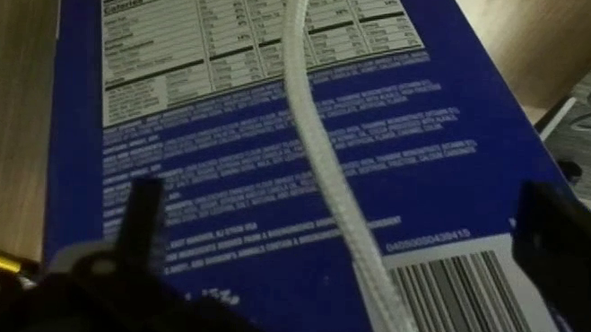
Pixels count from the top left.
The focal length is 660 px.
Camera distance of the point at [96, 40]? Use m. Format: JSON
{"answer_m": 0.261}
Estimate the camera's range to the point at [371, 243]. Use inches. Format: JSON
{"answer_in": 7.3}
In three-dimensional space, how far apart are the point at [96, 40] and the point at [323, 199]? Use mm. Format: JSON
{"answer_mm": 125}
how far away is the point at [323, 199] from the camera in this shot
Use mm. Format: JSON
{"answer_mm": 199}
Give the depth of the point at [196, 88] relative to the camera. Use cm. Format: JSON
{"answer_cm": 23.4}
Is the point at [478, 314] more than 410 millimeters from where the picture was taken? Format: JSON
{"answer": false}
